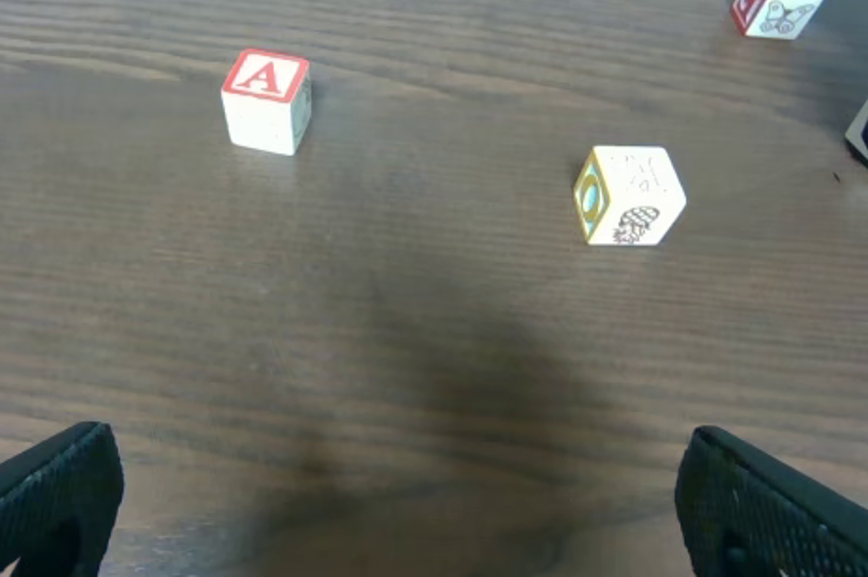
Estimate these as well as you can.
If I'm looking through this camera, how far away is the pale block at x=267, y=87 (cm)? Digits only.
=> 25.1
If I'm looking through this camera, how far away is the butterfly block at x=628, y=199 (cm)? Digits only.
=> 23.0
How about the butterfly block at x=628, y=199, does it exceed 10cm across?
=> No
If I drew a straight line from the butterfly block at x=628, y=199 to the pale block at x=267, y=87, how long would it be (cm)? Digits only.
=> 15.1
